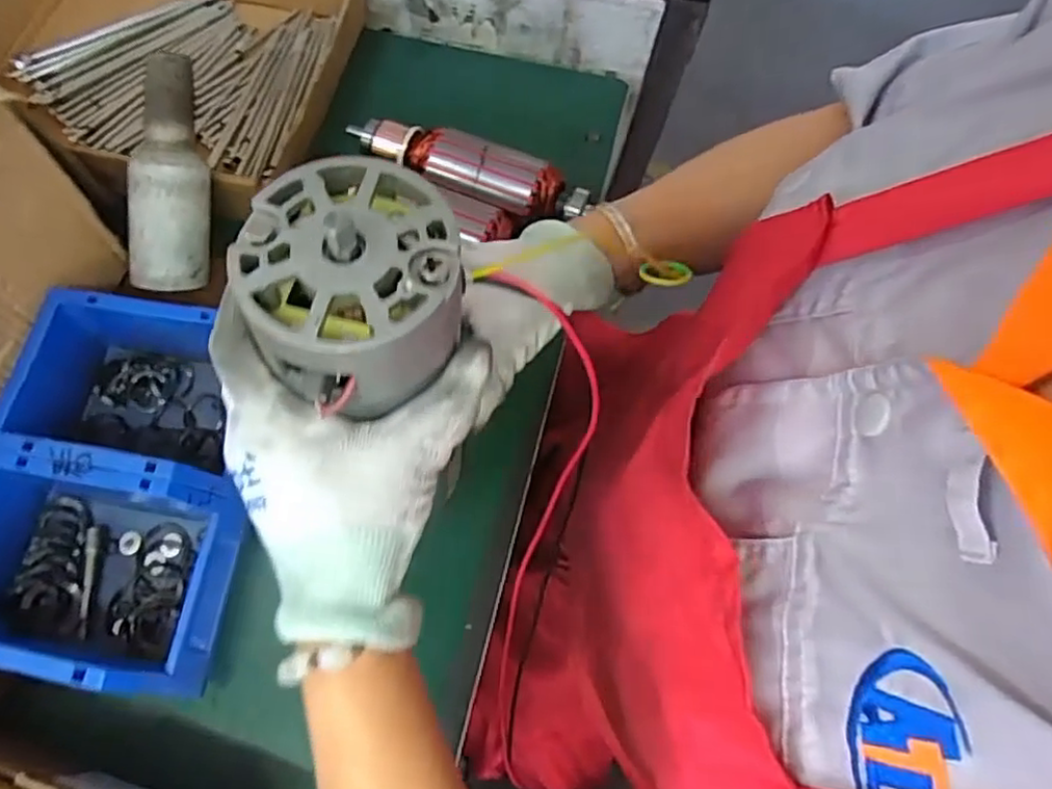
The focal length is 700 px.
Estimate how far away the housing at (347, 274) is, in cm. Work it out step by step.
Edges: (348, 155), (350, 421)
Actual size ≈ 9.8 cm
Size in the image = √((350 − 348)² + (421 − 155)²) = 266 px
Distance from the camera = focal length × actual size / size in the image = 700 × 9.8 / 266 = 25.8 cm
